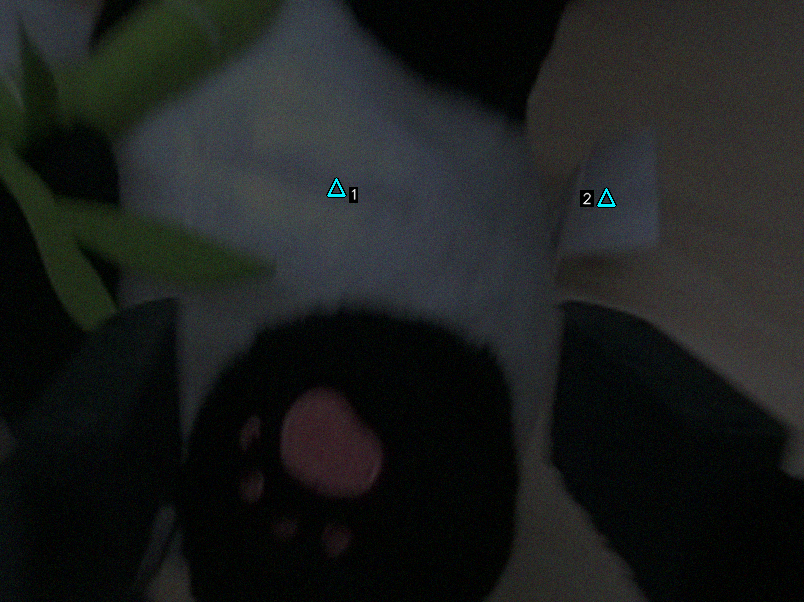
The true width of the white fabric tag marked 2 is 2.8cm.
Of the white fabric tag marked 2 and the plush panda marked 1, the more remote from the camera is the white fabric tag.
